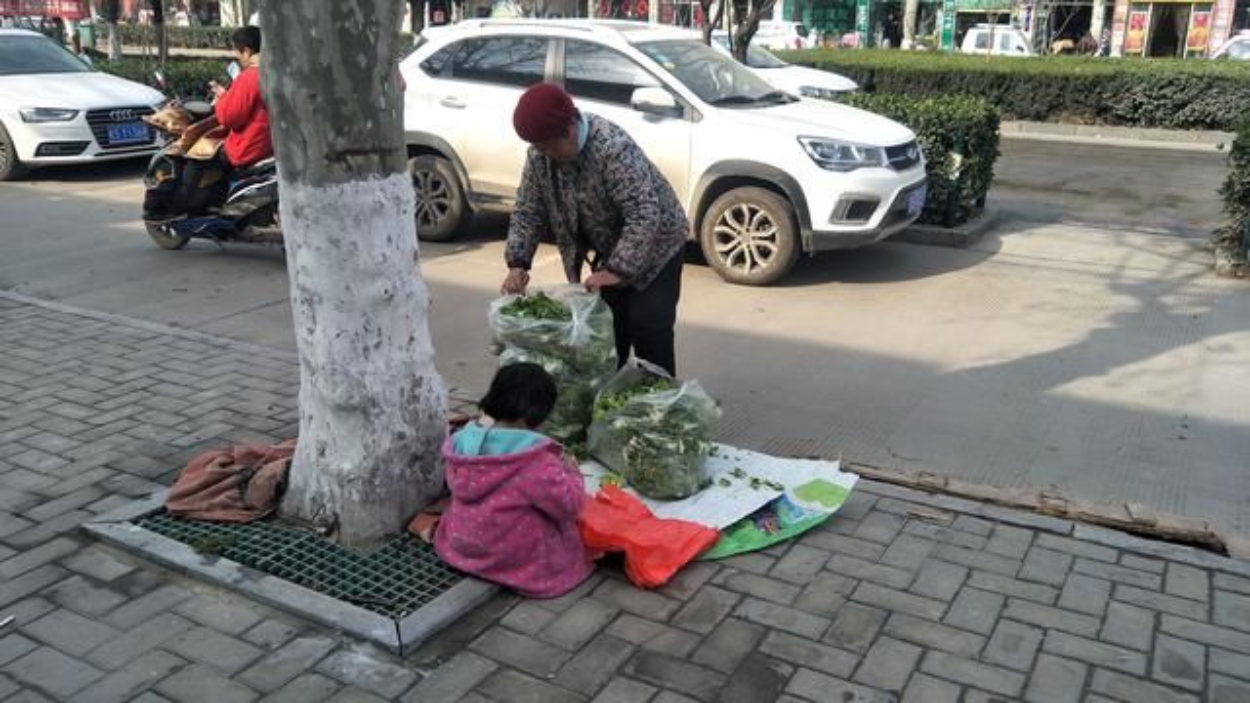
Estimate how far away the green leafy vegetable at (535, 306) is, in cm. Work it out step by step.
Edges: (500, 309), (570, 317)
True size ~ 29.4 cm
Size in pixels = sqrt((570 - 500)**2 + (317 - 309)**2) = 70 px
Focal length ~ 1040 px
Depth = focal length * true size / size in pixels = 1040 * 29.4 / 70 = 436.8 cm
